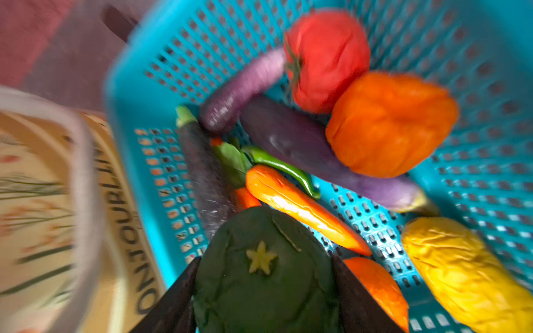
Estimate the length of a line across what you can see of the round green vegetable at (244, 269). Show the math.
Physical size ~ 5.5 cm
Opposite edges: (197, 270), (331, 269)
Size in pixels = sqrt((331 - 197)**2 + (270 - 269)**2) = 134 px
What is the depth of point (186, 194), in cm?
19.7
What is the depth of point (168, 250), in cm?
16.1
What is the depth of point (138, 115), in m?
0.19
